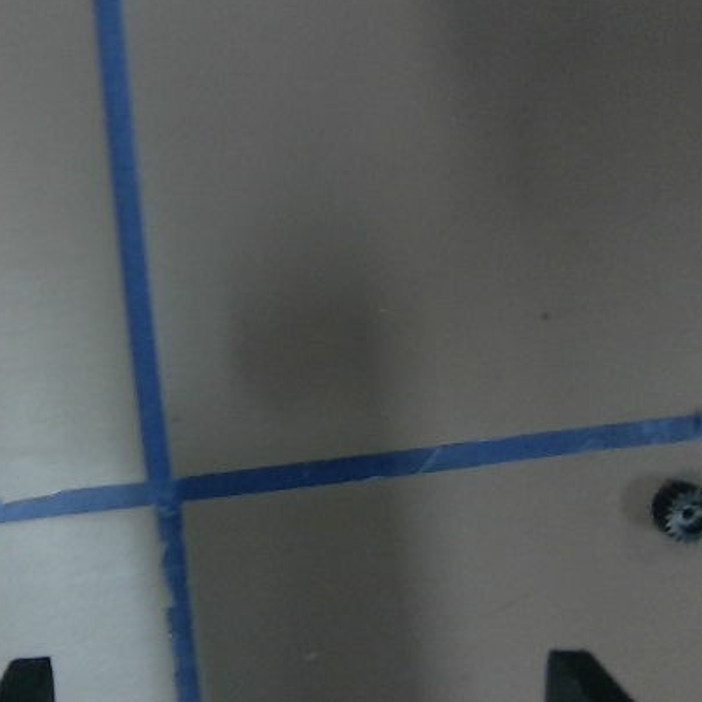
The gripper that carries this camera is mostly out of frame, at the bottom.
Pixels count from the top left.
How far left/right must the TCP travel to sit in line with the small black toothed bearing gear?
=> 16.2 cm to the right.
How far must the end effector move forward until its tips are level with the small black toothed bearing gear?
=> 15.3 cm.
